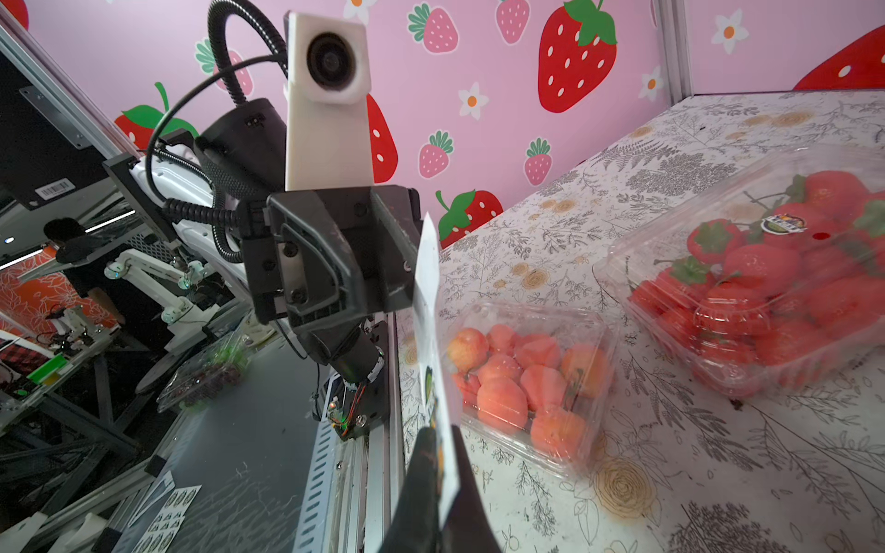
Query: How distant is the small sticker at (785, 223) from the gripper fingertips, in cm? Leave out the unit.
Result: 29.0
